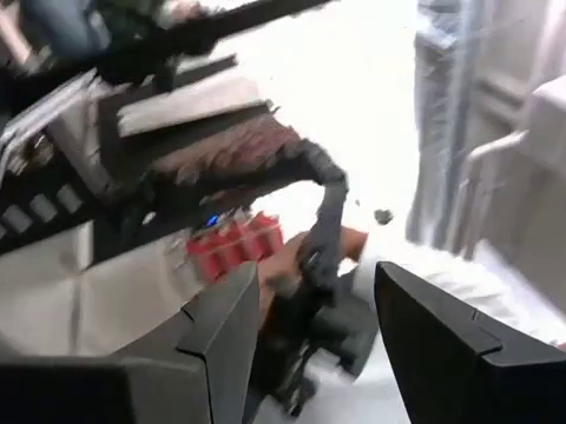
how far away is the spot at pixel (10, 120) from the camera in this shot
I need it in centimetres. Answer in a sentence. The camera sees the spot at pixel (10, 120) at a depth of 47.2 centimetres.
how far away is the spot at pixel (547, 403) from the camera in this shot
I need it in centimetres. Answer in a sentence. The camera sees the spot at pixel (547, 403) at a depth of 4.5 centimetres.
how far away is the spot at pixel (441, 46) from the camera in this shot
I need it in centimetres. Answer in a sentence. The camera sees the spot at pixel (441, 46) at a depth of 270.1 centimetres.
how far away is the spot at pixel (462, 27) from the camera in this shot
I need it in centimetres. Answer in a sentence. The camera sees the spot at pixel (462, 27) at a depth of 251.4 centimetres.
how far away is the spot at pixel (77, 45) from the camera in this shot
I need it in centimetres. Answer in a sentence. The camera sees the spot at pixel (77, 45) at a depth of 52.4 centimetres.
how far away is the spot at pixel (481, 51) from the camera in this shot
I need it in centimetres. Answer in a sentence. The camera sees the spot at pixel (481, 51) at a depth of 265.8 centimetres.
